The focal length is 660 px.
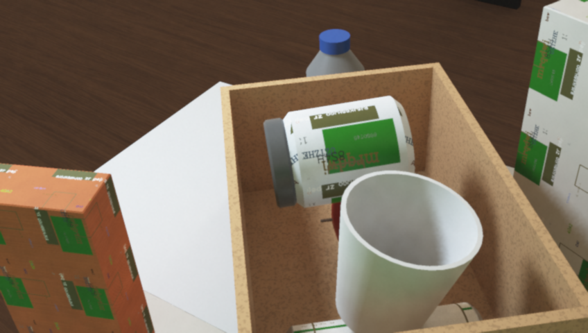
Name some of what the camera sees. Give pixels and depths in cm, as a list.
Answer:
- jar (335,148): 46.3 cm
- cup (405,234): 45.3 cm

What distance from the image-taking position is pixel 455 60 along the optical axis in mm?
2364

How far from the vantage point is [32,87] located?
7.785ft

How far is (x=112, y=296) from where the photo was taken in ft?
1.464

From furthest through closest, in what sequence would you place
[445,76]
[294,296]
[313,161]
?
[445,76], [294,296], [313,161]

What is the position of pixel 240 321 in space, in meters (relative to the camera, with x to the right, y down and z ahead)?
(-0.030, 0.088, 0.375)

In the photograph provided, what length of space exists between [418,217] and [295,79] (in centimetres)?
20.4

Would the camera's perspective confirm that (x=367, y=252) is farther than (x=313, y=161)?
No

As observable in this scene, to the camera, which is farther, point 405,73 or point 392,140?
point 405,73

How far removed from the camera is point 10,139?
2106 millimetres

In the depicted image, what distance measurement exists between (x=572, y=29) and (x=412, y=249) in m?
0.186

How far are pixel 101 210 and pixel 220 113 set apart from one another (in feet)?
1.226

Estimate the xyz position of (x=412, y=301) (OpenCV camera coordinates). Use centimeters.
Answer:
(7.0, 8.0, 39.1)

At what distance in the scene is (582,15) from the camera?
451 mm

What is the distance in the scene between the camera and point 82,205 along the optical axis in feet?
1.326

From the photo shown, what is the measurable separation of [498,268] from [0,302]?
53.89 inches

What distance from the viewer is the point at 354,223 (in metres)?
0.435

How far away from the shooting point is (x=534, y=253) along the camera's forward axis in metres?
0.426
